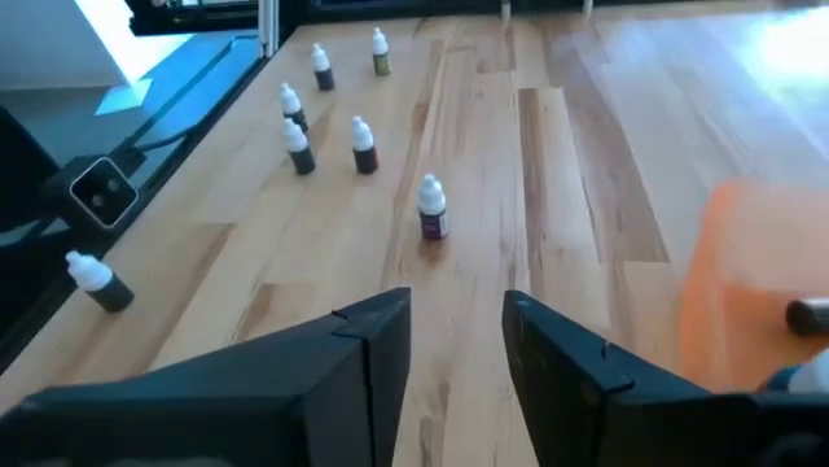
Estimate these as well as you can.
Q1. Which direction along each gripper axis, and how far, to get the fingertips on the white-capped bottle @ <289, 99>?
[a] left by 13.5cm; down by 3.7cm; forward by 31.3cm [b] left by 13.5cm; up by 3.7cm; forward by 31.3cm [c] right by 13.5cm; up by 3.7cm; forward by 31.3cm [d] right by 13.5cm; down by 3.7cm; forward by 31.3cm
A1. [b]

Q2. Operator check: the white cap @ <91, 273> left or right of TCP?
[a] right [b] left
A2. [b]

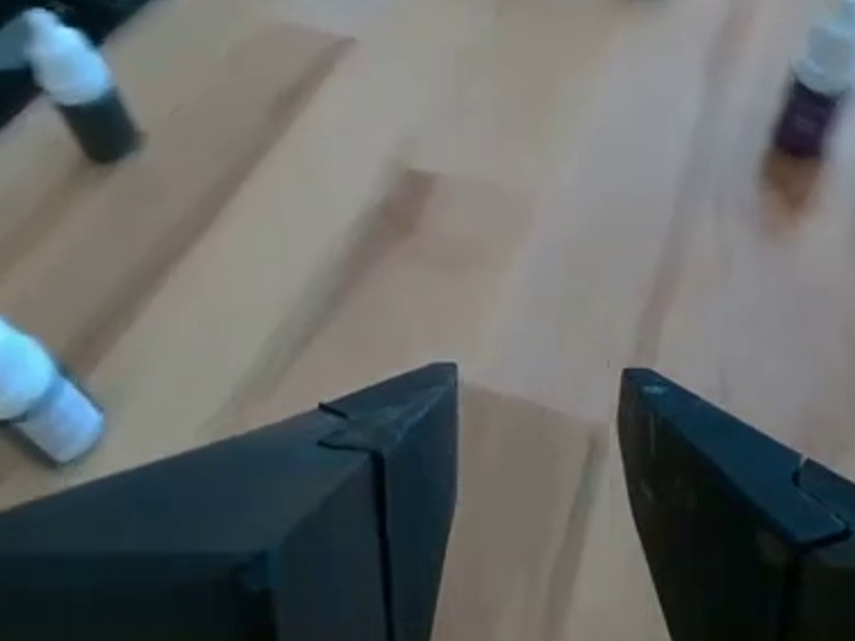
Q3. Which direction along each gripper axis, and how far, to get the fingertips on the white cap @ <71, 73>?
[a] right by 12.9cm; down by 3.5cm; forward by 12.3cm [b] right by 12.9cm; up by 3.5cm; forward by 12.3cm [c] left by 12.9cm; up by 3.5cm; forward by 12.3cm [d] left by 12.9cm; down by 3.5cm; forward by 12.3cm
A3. [c]

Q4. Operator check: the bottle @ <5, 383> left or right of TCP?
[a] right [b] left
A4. [b]

